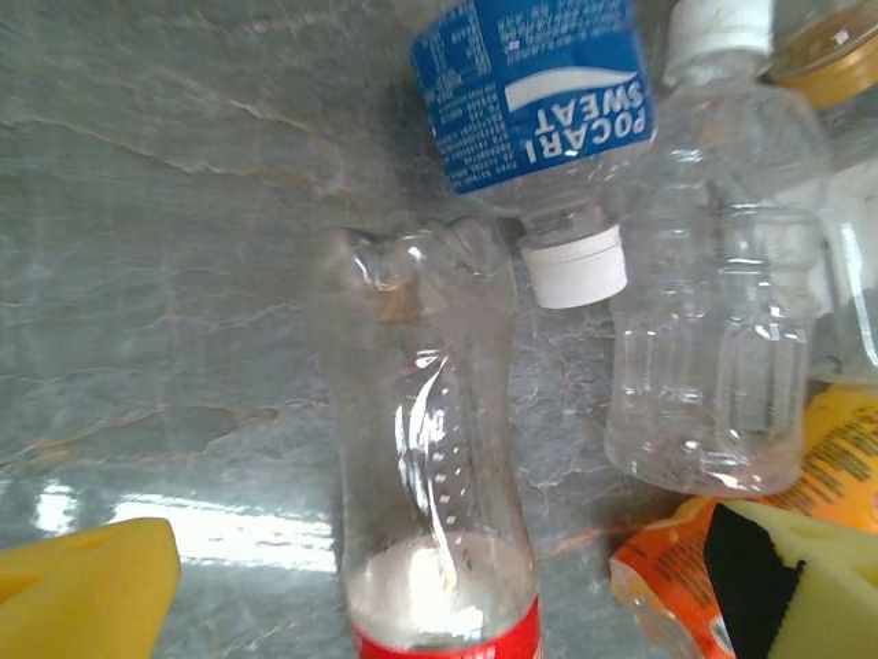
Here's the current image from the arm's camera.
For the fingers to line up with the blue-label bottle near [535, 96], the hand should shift 2.3 centimetres right.
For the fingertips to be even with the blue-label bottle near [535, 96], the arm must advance 7.7 centimetres.
